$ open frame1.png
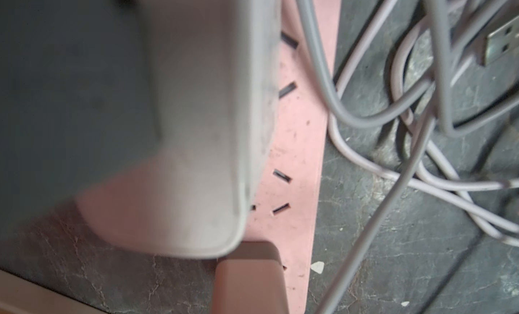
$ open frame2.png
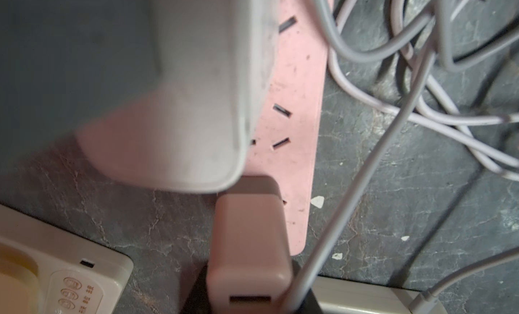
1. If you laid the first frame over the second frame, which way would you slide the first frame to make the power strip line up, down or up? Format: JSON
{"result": "up"}
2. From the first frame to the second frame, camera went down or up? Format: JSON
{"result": "down"}
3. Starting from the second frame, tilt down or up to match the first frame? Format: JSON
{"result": "up"}
